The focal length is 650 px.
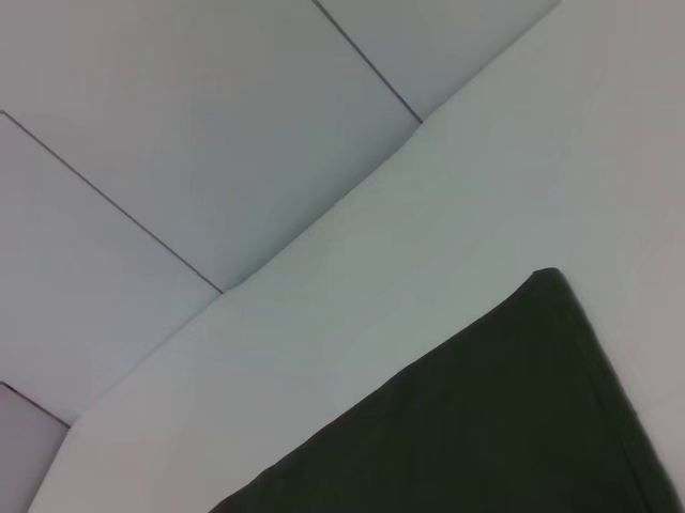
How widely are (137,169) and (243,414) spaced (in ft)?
1.28

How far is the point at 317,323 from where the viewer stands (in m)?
0.67

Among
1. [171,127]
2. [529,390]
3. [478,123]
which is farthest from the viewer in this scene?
[171,127]

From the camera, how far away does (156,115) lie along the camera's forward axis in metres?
0.83

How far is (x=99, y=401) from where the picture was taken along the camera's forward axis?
107.3 cm

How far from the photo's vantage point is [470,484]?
0.36m

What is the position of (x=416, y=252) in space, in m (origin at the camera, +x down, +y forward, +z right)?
(-0.005, 0.615, 0.065)

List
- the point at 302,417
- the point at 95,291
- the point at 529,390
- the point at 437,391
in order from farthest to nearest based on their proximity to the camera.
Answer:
the point at 95,291 > the point at 302,417 > the point at 437,391 > the point at 529,390

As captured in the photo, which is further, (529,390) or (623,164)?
(623,164)

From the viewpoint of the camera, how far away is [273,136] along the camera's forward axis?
850 millimetres

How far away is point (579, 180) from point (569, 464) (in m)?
0.25

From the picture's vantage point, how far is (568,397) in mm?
355

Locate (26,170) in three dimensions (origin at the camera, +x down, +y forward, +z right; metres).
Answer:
(-0.116, 0.862, -0.425)

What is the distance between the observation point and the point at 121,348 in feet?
3.35

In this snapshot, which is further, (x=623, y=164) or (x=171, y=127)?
(x=171, y=127)

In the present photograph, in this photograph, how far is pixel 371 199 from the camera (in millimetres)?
810

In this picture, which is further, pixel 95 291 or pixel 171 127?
pixel 95 291

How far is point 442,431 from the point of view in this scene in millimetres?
413

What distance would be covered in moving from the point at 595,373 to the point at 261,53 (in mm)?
593

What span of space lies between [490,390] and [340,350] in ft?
0.69

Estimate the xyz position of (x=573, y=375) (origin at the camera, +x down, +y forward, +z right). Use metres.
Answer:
(0.065, 0.364, 0.125)

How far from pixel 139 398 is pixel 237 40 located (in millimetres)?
519

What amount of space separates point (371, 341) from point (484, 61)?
43.7 centimetres
